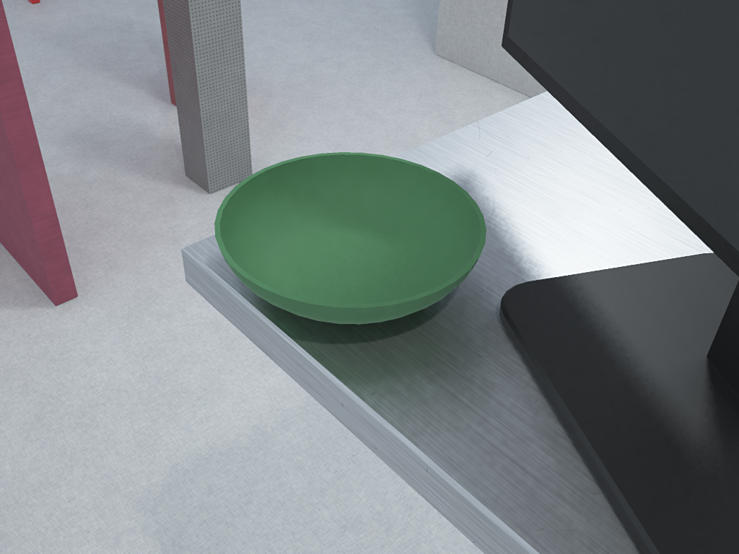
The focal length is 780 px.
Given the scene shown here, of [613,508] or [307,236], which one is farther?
[307,236]

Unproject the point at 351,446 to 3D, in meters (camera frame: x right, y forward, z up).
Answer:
(-0.031, 1.328, -0.287)

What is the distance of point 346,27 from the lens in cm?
280.5

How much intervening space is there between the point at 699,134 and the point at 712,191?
0.093ft

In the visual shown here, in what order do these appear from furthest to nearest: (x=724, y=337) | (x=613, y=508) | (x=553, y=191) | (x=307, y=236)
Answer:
1. (x=553, y=191)
2. (x=307, y=236)
3. (x=724, y=337)
4. (x=613, y=508)

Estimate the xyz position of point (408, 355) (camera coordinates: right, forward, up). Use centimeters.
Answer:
(2.1, 42.0, -4.2)

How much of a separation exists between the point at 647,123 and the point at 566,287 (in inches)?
3.98

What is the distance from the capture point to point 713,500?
0.342m

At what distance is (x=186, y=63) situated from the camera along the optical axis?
173.6cm

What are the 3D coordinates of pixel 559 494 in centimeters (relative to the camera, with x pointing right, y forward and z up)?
(8.6, 35.3, -9.8)

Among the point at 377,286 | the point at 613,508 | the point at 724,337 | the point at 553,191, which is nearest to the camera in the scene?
the point at 613,508

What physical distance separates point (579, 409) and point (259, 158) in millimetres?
1770

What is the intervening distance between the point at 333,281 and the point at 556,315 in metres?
0.129

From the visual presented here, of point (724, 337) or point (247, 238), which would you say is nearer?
point (724, 337)

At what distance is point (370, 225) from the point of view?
1.654 ft

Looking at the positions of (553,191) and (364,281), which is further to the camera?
(553,191)

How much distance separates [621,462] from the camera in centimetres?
35.6

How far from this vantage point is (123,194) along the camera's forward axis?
1908 millimetres

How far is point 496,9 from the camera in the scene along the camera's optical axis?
7.760ft

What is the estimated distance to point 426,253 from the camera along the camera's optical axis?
1.573ft

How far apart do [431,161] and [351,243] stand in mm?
125

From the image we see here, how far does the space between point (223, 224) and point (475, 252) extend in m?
0.144

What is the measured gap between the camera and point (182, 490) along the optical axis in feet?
4.093
